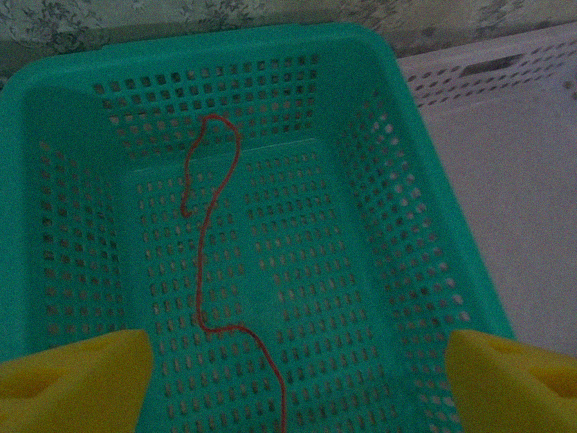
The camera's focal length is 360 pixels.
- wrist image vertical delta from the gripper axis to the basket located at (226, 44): up: 74 millimetres
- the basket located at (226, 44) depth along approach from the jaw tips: 203 millimetres
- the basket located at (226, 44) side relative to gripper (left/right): left
